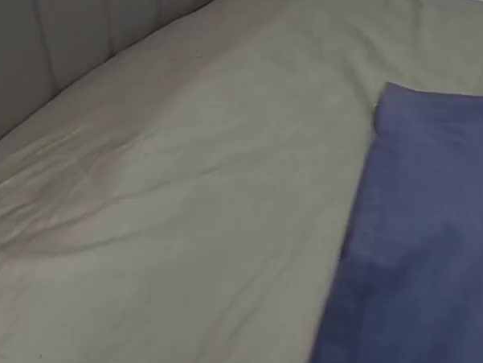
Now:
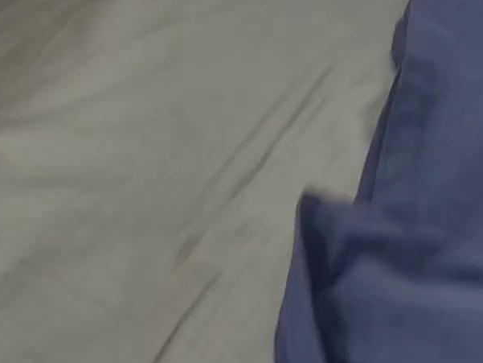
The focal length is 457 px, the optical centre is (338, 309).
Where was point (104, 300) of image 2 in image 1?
out of view
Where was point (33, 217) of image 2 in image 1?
[72, 339]
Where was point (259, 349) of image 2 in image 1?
out of view
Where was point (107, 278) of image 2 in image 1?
out of view
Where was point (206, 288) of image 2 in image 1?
out of view
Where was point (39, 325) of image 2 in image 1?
out of view
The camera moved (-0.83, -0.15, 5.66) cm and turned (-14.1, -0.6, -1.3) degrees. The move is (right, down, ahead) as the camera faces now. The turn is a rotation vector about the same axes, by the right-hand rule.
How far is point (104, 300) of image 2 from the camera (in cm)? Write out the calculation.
Match in image 1: out of view, so can't triangulate
Depth ≈ 17.7 cm
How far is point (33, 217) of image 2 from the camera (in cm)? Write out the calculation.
Match in image 1: (72, 339)
Lens distortion: too large to triangulate
Depth ≈ 19.5 cm
